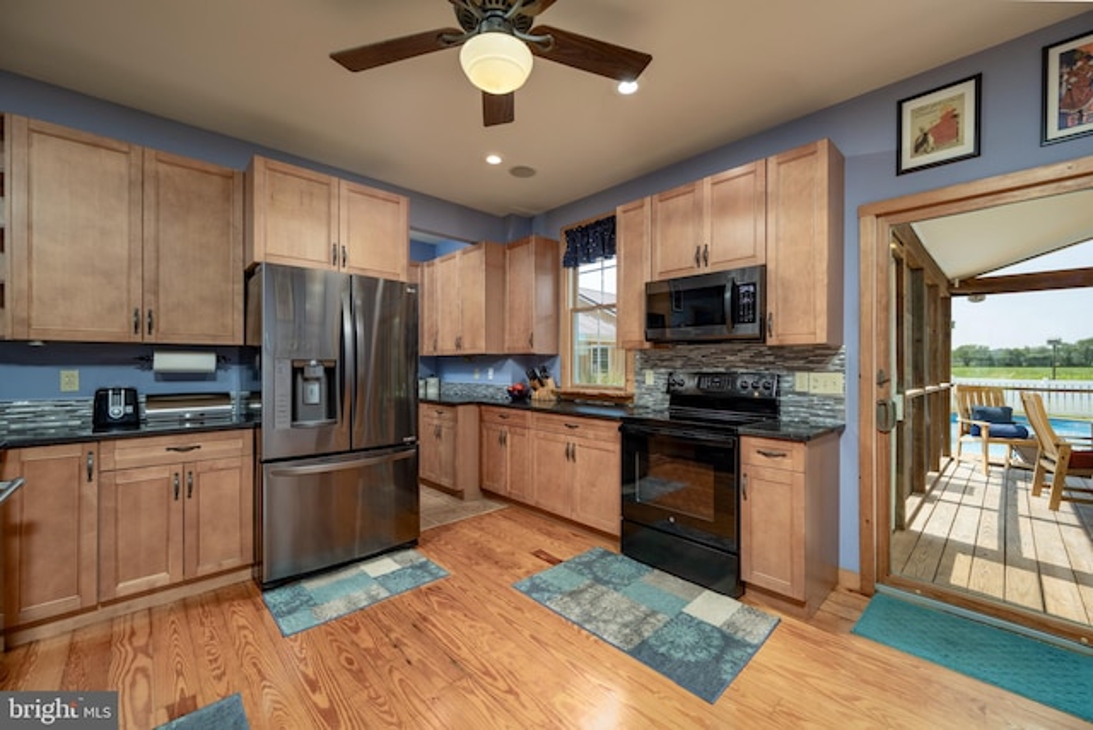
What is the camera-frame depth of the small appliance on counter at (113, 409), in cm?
251.4
